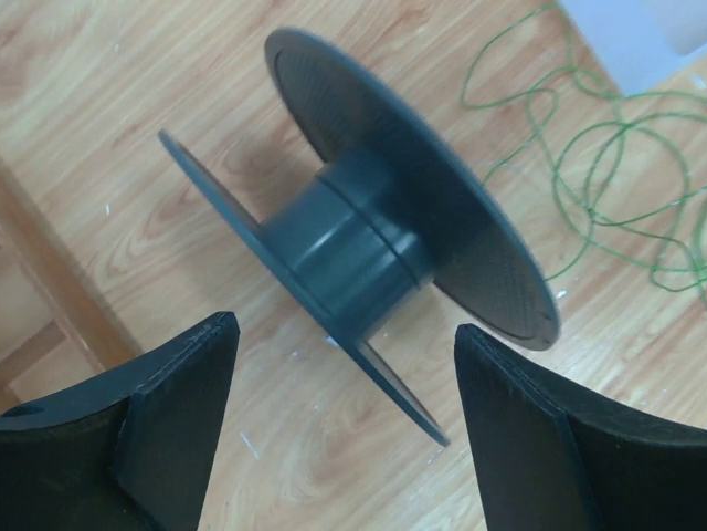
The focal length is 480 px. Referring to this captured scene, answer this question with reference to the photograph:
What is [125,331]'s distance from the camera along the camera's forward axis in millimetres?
340

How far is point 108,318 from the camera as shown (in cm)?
34.1

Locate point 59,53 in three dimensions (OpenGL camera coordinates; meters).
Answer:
(-0.226, 0.162, -0.361)

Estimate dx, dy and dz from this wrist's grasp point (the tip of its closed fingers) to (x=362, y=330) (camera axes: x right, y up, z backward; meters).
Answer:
(0.007, -0.009, -0.068)

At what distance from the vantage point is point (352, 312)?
21.0cm

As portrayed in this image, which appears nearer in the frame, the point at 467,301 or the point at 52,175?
the point at 467,301

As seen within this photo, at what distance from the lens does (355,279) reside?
0.682 ft

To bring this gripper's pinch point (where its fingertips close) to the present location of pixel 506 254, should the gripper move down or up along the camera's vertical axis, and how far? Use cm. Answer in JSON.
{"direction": "up", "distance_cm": 2.4}

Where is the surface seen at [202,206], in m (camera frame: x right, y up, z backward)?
(-0.111, 0.043, -0.349)

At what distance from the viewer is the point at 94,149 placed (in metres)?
0.35

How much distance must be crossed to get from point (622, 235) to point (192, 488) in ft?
1.11

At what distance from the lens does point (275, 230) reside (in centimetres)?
21.2

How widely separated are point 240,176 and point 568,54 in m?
0.26

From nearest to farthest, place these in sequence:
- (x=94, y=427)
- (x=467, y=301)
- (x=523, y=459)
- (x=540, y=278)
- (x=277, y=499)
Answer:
(x=94, y=427) < (x=523, y=459) < (x=540, y=278) < (x=467, y=301) < (x=277, y=499)

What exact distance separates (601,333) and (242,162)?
0.29 meters

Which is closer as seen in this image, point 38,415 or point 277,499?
point 38,415

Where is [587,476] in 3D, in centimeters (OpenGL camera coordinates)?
(3.3, -3.0, -6.8)

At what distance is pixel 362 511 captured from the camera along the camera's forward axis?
328 mm

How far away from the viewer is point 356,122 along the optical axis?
0.19 m

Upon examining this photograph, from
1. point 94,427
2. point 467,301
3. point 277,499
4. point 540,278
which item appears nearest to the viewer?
point 94,427

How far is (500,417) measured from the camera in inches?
4.12

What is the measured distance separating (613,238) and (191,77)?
334 mm

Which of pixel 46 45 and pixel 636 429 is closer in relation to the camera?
pixel 636 429

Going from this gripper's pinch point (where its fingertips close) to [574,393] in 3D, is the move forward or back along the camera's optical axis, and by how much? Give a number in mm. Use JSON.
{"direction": "back", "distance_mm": 58}

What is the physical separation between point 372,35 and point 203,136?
0.15 meters

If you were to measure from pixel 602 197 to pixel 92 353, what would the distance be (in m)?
0.36

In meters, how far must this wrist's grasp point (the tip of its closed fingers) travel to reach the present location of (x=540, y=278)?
0.07
